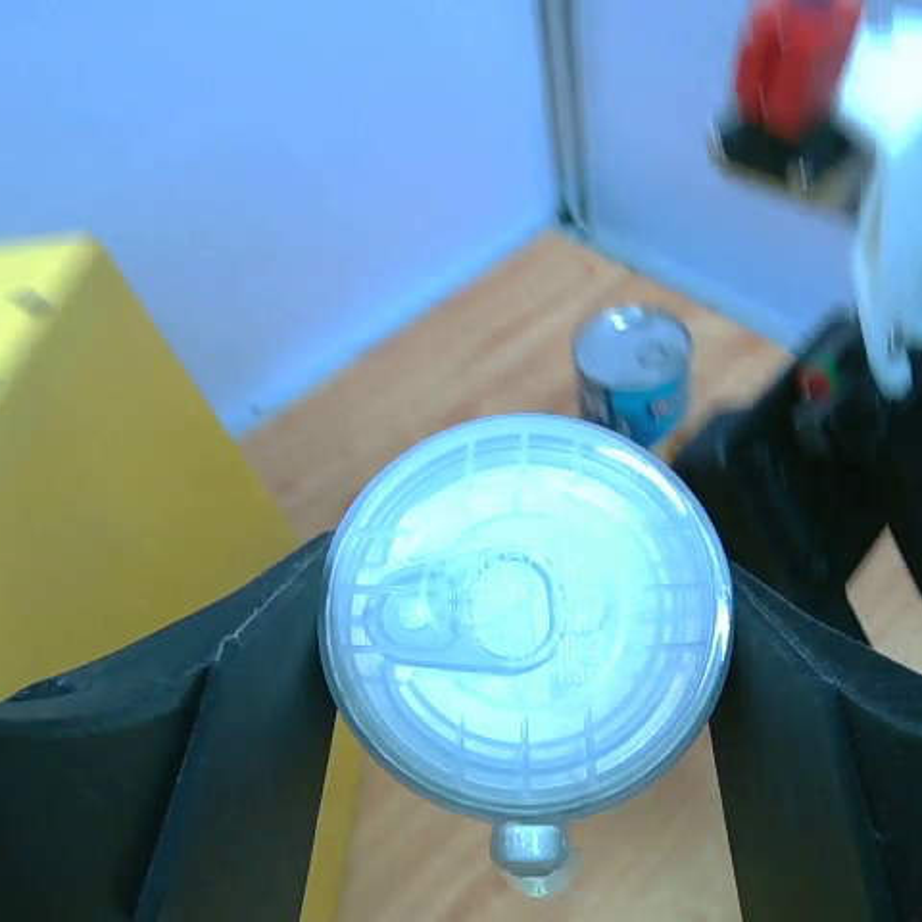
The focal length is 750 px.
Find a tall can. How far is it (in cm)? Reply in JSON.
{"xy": [630, 350], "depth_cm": 53.4}
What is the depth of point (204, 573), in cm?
31.4
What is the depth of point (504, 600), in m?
0.111
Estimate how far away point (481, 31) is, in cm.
67.9
